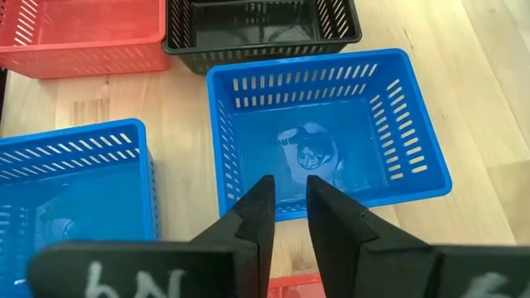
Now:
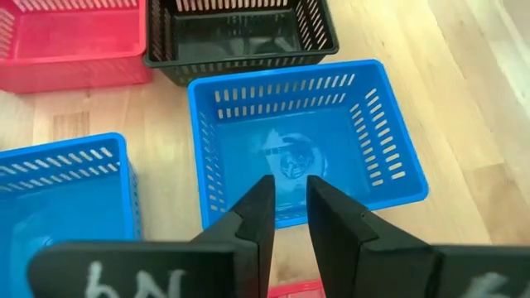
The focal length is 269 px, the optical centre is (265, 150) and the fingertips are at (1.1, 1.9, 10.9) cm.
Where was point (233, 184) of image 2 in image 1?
[249, 174]
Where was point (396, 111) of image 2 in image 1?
[420, 103]
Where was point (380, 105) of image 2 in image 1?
[402, 97]
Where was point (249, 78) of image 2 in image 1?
[268, 66]
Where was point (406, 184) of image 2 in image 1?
[427, 178]
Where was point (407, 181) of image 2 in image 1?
[428, 175]
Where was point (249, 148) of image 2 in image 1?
[266, 138]
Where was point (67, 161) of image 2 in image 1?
[88, 145]
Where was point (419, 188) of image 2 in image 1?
[441, 183]
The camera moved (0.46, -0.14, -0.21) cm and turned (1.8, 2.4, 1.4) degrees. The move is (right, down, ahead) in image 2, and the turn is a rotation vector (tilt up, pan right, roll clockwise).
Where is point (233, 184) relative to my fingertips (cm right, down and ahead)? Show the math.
In image 1: (249, 174)
Lens distortion: small
Without the rotation = (249, 174) rotated by (-1.8, -2.4, -1.4) degrees = (238, 183)
Parallax in x = 238 - 233 = 5 px, too small to triangulate
Estimated depth ~ 22.7 cm
Right of the camera = (x - centre x) * depth / focal length = (233 - 265) * 22.7 / 269 = -2.7 cm
Down from the camera = (y - centre y) * depth / focal length = (184 - 150) * 22.7 / 269 = 2.9 cm
From the fingertips = (right, down, depth) - fingertips = (-2.7, 2.9, 22.7) - (1.1, 1.9, 10.9) = (-3.8, 1.0, 11.8) cm
Between the fingers? no
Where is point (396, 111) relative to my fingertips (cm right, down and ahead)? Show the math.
In image 1: (420, 103)
Lens distortion: small
Without the rotation = (420, 103) rotated by (-1.8, -2.4, -1.4) degrees = (404, 109)
Parallax in x = 404 - 396 = 8 px, too small to triangulate
Estimated depth ~ 19.9 cm
Right of the camera = (x - centre x) * depth / focal length = (396 - 265) * 19.9 / 269 = 9.7 cm
Down from the camera = (y - centre y) * depth / focal length = (111 - 150) * 19.9 / 269 = -2.9 cm
From the fingertips = (right, down, depth) - fingertips = (9.7, -2.9, 19.9) - (1.1, 1.9, 10.9) = (8.6, -4.8, 9.0) cm
Between the fingers? no
